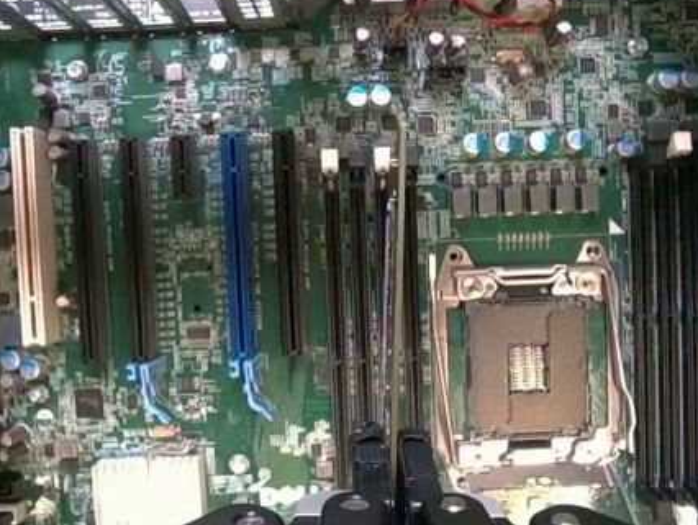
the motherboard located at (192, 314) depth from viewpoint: 266 millimetres
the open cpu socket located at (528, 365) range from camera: 266 millimetres
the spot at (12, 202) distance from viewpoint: 259 millimetres
